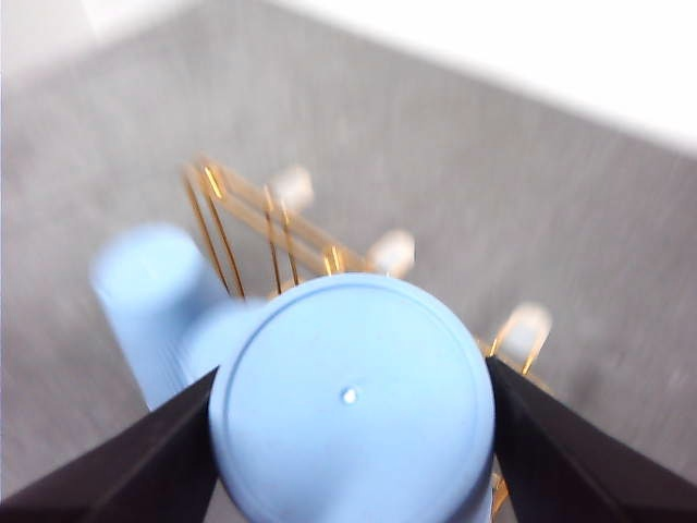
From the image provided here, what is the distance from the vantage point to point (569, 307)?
41.1 cm

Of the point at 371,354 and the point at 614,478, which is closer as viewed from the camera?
the point at 614,478

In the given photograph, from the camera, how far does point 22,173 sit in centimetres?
56.2

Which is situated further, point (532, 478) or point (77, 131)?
point (77, 131)

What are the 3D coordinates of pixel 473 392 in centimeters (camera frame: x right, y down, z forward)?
(2.3, 2.7, 9.8)

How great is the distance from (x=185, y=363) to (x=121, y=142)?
0.447 meters

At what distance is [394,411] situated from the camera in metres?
0.097

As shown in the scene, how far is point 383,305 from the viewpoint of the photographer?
0.362 ft

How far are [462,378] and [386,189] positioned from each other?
16.81 inches

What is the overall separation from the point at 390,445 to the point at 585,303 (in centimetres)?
36.8

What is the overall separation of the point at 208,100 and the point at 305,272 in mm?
318

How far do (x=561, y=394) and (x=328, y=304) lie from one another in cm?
31.1

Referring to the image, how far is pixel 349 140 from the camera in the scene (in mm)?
570

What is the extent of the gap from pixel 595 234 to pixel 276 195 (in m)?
0.321

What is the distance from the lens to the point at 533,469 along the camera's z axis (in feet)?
0.302

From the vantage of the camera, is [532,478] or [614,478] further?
[532,478]

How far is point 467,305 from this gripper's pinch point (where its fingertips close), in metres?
0.310

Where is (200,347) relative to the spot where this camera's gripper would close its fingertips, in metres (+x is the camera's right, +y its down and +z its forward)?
(-0.078, 0.013, 0.119)

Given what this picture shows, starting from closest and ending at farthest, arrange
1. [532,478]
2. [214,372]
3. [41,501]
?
[41,501] → [532,478] → [214,372]

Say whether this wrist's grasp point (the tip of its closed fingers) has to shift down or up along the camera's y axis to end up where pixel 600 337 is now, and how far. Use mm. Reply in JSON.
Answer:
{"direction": "down", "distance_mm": 32}

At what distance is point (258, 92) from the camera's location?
64.1 centimetres

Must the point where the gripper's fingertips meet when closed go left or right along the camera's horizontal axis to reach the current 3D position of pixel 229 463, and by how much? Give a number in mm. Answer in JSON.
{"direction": "left", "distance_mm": 25}

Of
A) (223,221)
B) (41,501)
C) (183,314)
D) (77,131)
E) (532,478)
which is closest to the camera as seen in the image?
(41,501)

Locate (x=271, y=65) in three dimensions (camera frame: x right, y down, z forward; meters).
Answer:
(-0.118, -0.268, 0.680)

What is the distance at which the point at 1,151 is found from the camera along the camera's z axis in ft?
1.935

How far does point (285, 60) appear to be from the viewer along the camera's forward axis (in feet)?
2.249

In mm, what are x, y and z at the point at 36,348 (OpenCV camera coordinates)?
(-270, 74, 415)
